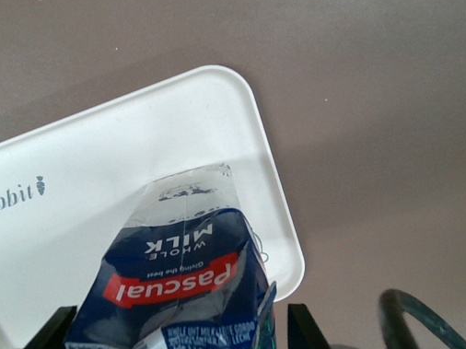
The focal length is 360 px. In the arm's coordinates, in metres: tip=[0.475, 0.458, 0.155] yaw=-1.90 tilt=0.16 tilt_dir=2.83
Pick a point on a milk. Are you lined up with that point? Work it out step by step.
Milk: at (185, 300)
Going straight down, the gripper lands at: (192, 201)
Error right in the image ~ 0.003 m
Error up in the image ~ 0.024 m (measured in the arm's xy plane; from this camera angle, the point appears below the landing spot)
Image right, in the arm's axes = (cos(yaw), sin(yaw)) = (cos(-1.90), sin(-1.90)) = (-0.323, -0.946)
Image up, in the arm's axes = (-sin(yaw), cos(yaw)) = (0.946, -0.323)
Move = error right * image right + error up * image up = 0.003 * (-0.323, -0.946) + 0.024 * (0.946, -0.323) = (0.022, -0.011) m
Target = tip + move = (0.475, 0.458) + (0.022, -0.011) = (0.497, 0.447) m
Distance to move = sqrt(0.022**2 + (-0.011)**2) = 0.025 m
Lined up (within 0.02 m)? 0.025 >= 0.02, so no
